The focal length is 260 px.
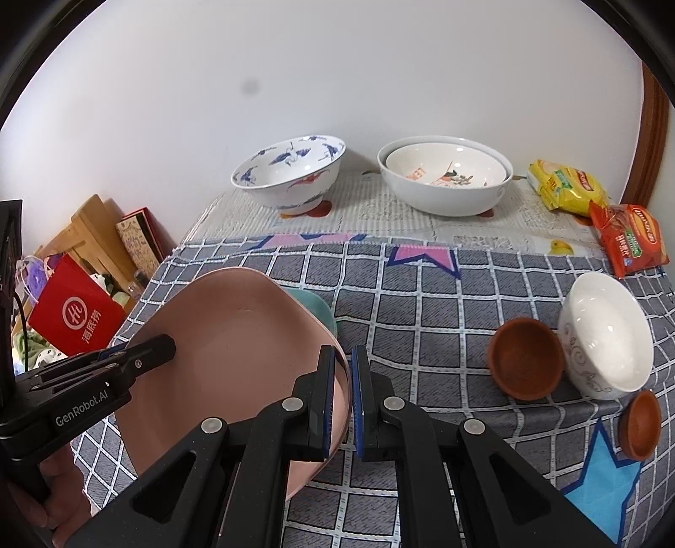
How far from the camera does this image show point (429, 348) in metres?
0.218

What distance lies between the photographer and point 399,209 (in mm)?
358

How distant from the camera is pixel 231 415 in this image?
0.136 metres

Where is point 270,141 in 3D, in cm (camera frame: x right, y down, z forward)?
(-13.8, -27.8, 42.7)

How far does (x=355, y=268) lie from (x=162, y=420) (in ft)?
0.769

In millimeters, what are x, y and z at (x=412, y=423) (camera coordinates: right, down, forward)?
(21, 40, 68)

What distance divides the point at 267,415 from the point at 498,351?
0.191 metres

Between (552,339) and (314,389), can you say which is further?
(552,339)

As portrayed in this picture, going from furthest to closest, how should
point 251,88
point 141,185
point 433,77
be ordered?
1. point 141,185
2. point 251,88
3. point 433,77

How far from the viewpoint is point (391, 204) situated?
1.210 ft

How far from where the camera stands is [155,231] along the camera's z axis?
0.626m

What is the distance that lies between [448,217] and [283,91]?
350mm

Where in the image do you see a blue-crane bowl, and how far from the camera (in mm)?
(291, 169), 432 mm

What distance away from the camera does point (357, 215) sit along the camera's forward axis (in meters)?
0.358

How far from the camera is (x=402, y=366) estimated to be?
210 millimetres

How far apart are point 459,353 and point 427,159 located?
0.327 meters

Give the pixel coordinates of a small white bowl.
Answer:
(608,333)

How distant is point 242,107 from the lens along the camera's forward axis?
0.374 m

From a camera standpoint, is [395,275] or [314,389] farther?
[395,275]
